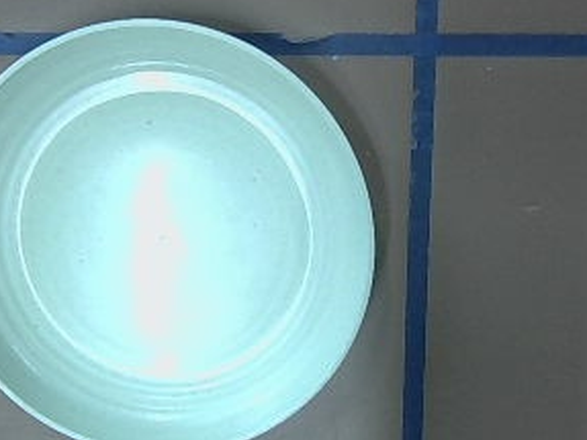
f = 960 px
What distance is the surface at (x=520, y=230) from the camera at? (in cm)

43

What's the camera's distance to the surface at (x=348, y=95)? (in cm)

43

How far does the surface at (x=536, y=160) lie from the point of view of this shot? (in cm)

43

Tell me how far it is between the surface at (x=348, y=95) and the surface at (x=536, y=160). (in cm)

9

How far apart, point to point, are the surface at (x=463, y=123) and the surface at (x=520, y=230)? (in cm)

6

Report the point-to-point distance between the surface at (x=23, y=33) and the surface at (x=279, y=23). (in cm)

12

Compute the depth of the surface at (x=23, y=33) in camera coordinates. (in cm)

43

